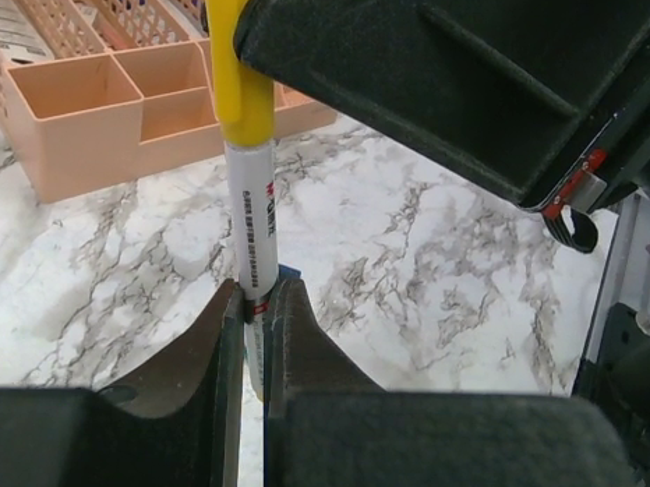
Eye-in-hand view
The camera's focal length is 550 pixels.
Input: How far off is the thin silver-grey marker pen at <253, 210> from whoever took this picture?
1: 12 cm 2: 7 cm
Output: 1
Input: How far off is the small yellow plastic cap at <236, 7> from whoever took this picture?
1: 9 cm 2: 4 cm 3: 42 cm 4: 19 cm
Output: 1
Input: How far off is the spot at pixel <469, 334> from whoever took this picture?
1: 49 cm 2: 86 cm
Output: 1
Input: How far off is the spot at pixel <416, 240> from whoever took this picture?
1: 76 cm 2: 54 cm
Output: 2
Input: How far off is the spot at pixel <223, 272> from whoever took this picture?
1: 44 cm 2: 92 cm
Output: 1
